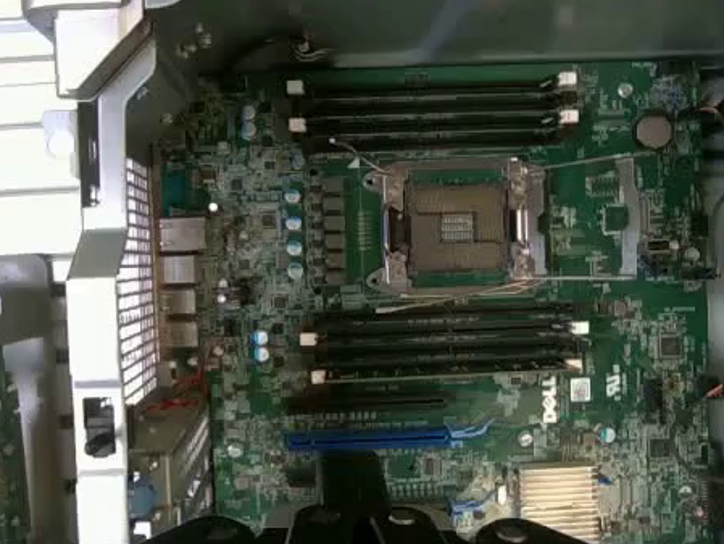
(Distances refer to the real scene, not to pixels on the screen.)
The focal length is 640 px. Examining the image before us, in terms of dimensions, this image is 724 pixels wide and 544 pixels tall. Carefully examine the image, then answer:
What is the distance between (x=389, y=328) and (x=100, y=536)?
0.641ft

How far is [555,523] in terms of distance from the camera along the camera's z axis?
1.207ft

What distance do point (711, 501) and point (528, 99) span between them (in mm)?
251

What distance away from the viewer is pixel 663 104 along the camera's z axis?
37.2 centimetres

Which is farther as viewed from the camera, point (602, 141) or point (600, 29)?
point (602, 141)

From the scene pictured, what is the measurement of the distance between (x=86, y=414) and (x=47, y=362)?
189mm

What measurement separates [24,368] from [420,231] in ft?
0.80

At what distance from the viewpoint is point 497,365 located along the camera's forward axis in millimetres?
359

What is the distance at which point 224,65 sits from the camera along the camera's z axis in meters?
0.33

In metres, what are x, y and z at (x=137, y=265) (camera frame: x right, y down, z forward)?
(-0.103, -0.003, 0.284)

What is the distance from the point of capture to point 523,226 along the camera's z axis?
0.36 metres

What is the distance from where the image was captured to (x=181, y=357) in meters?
0.33

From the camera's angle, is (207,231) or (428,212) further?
(428,212)

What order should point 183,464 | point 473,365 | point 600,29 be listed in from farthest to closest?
point 473,365 > point 600,29 > point 183,464

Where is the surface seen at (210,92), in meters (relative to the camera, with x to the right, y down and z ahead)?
(-0.085, -0.100, 0.350)

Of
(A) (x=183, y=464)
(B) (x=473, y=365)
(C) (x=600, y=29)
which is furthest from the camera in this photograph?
(B) (x=473, y=365)

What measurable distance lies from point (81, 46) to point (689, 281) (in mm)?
336

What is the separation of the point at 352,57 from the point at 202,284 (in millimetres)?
150

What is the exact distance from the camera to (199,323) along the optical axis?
34.3 cm

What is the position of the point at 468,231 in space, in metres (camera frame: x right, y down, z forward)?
(0.059, -0.022, 0.362)

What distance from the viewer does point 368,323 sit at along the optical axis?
1.167 ft

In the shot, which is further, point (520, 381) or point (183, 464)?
point (520, 381)

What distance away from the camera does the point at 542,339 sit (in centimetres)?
36.1
